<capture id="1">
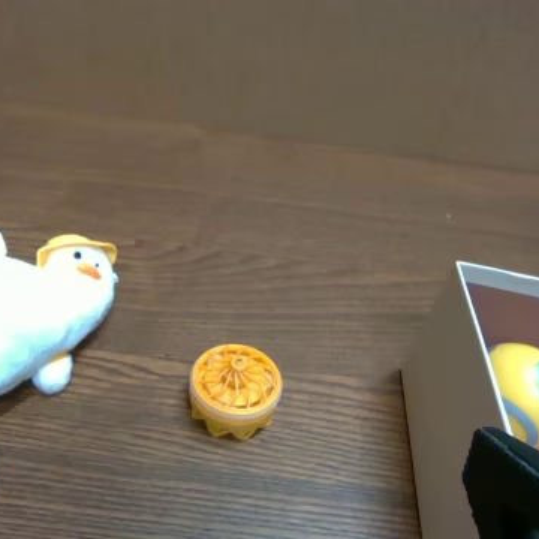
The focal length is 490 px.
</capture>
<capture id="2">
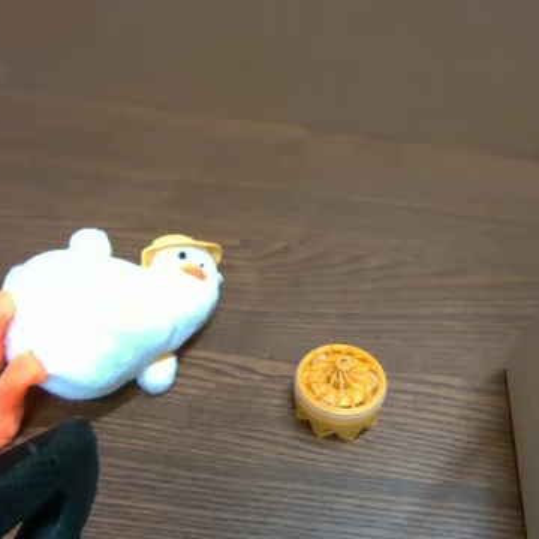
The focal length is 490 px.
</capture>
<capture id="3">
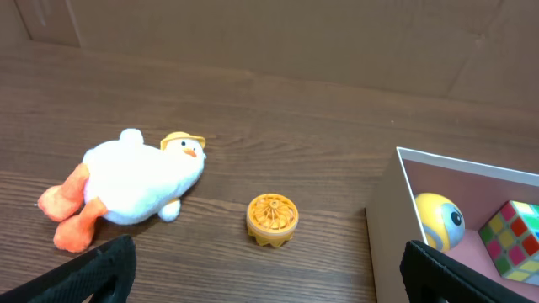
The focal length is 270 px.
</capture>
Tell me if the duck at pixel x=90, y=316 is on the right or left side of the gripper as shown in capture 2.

Left.

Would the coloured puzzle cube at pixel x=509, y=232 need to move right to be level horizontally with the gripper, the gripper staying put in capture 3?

No.

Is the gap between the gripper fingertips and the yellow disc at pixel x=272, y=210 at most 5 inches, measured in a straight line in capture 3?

No.

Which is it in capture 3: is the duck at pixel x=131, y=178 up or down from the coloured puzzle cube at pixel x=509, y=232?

Up.

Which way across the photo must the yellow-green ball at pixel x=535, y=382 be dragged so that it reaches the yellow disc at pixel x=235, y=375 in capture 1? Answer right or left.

Left.

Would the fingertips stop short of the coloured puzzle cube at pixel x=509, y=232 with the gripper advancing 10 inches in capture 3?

No.

